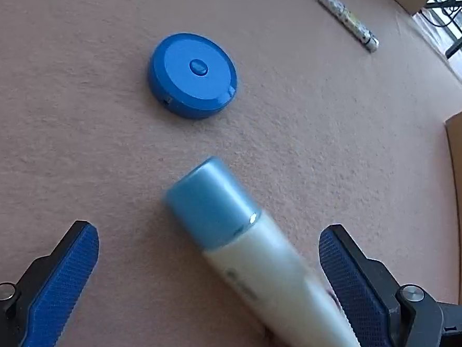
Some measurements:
### I'm about to grab the round blue case at pixel (193, 75). How wide is it?
50 mm

### Give an estimate of the distance between the round blue case at pixel (193, 75) and the small patterned cylinder at pixel (350, 20).
215 mm

### Depth reading at the small patterned cylinder at pixel (350, 20)?
292 mm

### I'm trying to tell which is farther from the camera, the tube at pixel (260, 271) or the round blue case at pixel (193, 75).
the round blue case

